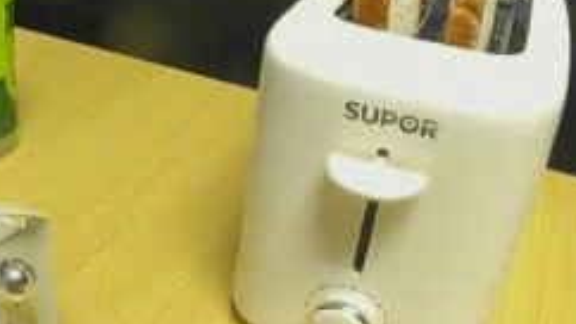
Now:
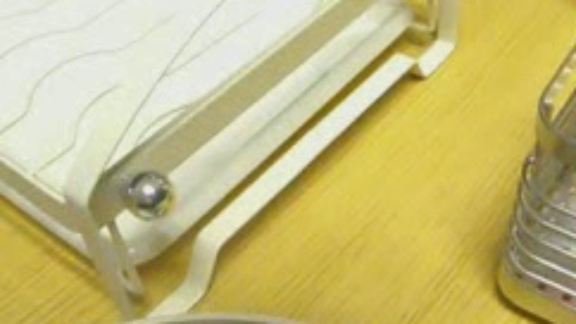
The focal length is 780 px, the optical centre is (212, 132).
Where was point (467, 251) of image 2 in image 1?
out of view
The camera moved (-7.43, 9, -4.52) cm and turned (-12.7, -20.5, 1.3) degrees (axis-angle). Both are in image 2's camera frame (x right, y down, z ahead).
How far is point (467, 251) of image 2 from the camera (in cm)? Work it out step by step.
In image 1: out of view, so can't triangulate
Depth ≈ 29.2 cm
